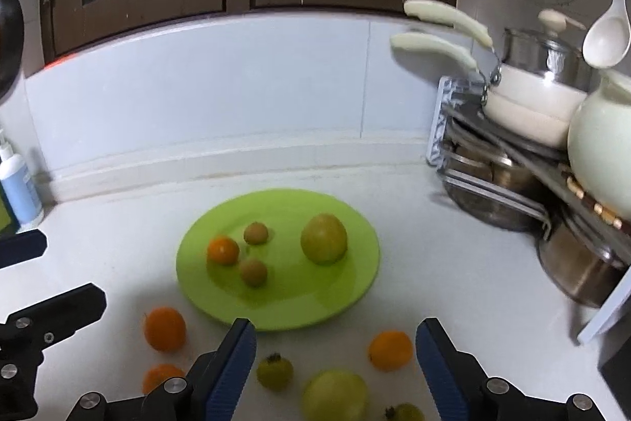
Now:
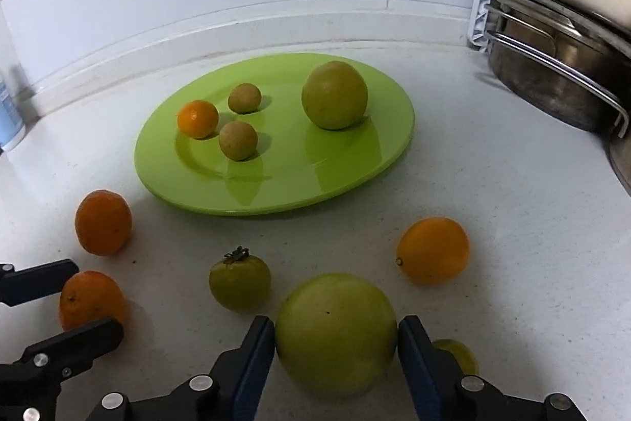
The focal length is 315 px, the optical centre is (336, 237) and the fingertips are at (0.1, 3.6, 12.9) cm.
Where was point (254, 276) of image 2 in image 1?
[284, 371]
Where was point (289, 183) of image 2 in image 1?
[296, 308]
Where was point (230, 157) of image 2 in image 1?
[249, 285]
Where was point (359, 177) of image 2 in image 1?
[344, 304]
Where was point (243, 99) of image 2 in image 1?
[256, 237]
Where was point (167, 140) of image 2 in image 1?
[199, 262]
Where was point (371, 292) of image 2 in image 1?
[356, 378]
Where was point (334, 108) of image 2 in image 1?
[325, 249]
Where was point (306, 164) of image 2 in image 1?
[306, 292]
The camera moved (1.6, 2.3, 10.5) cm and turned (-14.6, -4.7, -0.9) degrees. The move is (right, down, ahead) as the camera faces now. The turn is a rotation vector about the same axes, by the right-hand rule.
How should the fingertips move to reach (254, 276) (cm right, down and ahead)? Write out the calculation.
Match in image 1: (284, 371)
Lens distortion: too large to triangulate
Estimated depth ~ 13.7 cm
Right of the camera = (x - centre x) * depth / focal length = (254 - 336) * 13.7 / 315 = -3.6 cm
Down from the camera = (y - centre y) * depth / focal length = (276 - 237) * 13.7 / 315 = 1.7 cm
Offset = (right, down, depth) - fingertips = (-3.6, 1.7, 13.7) - (0.1, 3.6, 12.9) = (-3.7, -1.9, 0.8) cm
Between the fingers? maybe
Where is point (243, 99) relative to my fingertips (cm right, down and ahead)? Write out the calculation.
Match in image 1: (256, 237)
Lens distortion: too large to triangulate
Estimated depth ~ 23.6 cm
Right of the camera ~ -7.7 cm
Down from the camera ~ -11.4 cm
Offset = (right, down, depth) - fingertips = (-7.7, -11.4, 23.6) - (0.1, 3.6, 12.9) = (-7.8, -15.0, 10.7) cm
Between the fingers? no
